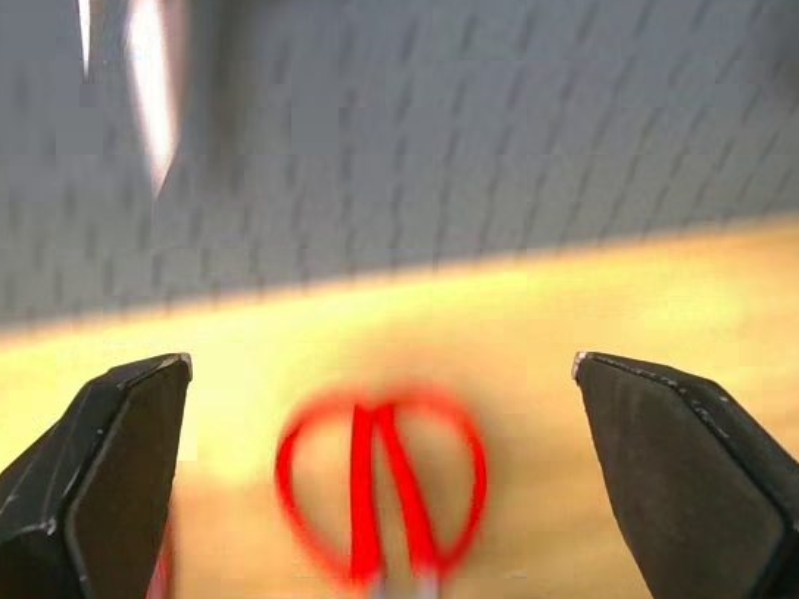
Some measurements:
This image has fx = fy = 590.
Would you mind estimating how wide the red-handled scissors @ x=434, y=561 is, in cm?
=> That'd be about 9 cm.
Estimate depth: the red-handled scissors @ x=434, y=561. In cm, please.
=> Around 22 cm.
